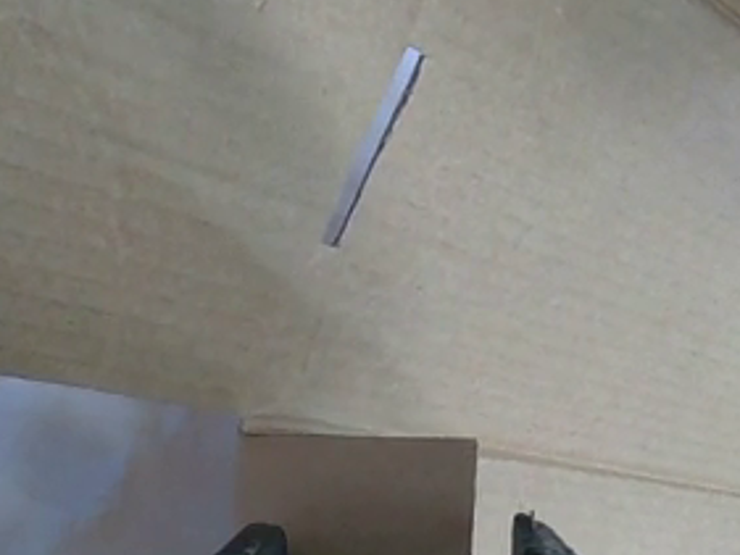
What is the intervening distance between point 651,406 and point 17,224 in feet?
0.454

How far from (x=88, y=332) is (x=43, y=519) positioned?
0.172 feet

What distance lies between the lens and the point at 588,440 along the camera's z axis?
0.209m

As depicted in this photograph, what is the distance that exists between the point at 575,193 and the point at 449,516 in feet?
0.225

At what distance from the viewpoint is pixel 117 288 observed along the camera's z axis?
0.453 feet

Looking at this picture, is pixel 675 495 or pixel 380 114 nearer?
pixel 380 114

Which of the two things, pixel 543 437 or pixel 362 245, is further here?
pixel 543 437

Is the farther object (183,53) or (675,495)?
(675,495)

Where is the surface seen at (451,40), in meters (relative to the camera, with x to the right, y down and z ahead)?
(0.012, -0.034, 0.155)

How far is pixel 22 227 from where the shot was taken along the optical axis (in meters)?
0.128

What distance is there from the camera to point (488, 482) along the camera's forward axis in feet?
0.633

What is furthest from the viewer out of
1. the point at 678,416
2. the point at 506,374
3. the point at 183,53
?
the point at 678,416

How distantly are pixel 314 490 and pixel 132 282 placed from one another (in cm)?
3.8

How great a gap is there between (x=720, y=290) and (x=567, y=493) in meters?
0.052

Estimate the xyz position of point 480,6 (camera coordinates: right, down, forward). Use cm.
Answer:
(1.6, -3.9, 15.6)

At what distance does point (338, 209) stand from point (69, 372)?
45 mm

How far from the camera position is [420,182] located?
16.1 cm

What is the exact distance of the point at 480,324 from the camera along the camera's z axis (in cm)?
17.9

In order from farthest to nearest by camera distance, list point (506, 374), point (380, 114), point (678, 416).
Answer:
point (678, 416) → point (506, 374) → point (380, 114)

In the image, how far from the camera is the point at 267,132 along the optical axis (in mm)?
143

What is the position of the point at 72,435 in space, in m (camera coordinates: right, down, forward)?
(-0.052, 0.028, 0.179)

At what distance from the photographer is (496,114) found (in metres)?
0.164

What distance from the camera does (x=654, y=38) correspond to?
17.6 cm
